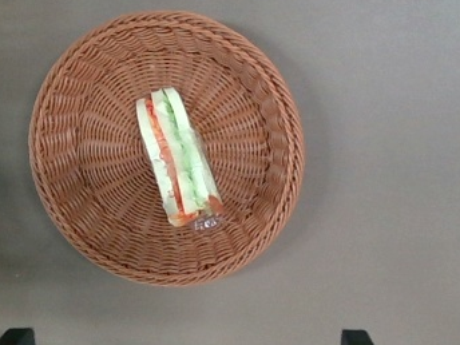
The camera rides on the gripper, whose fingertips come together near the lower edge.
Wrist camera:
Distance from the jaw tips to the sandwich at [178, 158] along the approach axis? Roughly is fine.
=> 38 centimetres ahead.
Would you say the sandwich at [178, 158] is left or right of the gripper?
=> Left!
